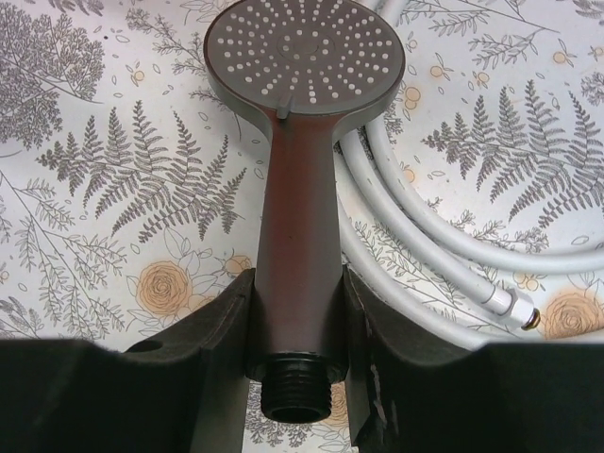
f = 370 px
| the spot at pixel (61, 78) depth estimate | 28 cm |
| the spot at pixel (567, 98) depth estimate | 26 cm |
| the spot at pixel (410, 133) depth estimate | 27 cm |
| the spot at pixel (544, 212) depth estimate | 26 cm |
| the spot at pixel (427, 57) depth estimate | 27 cm |
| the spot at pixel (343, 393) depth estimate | 26 cm |
